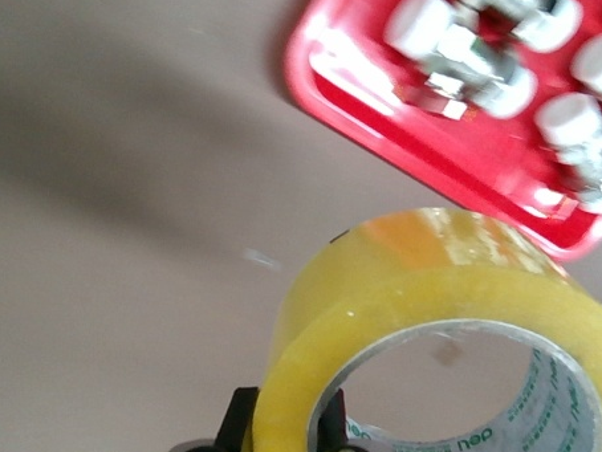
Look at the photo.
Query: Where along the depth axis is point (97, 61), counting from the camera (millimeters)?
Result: 318 millimeters
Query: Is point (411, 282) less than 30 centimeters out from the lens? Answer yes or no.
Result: Yes
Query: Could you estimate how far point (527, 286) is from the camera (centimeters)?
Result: 11.9 centimeters
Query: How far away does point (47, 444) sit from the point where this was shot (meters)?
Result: 0.429 meters
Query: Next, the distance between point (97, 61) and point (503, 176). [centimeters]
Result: 32.3 centimeters
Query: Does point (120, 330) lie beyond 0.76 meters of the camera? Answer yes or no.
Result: No
